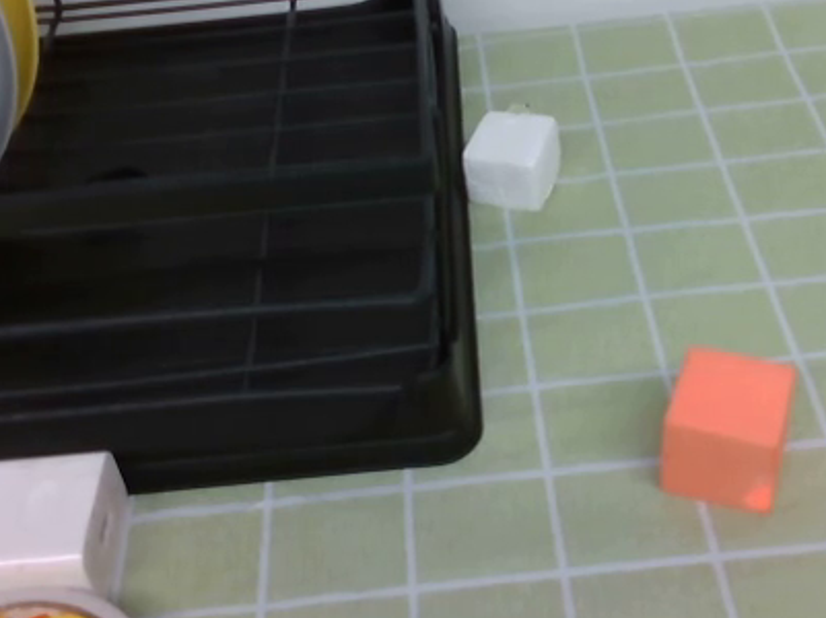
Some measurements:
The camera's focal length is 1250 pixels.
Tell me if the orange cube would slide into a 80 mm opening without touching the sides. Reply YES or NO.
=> YES
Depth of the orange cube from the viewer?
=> 413 mm
